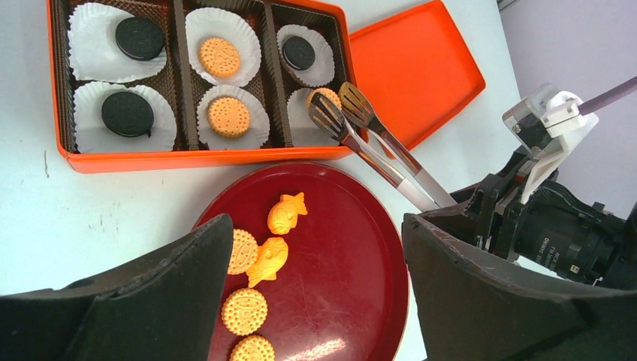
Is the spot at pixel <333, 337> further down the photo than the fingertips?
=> yes
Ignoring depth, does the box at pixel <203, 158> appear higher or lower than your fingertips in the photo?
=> higher
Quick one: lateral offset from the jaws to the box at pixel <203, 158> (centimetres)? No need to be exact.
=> left by 11 cm
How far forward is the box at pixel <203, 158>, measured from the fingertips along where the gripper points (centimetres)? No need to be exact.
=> around 14 cm
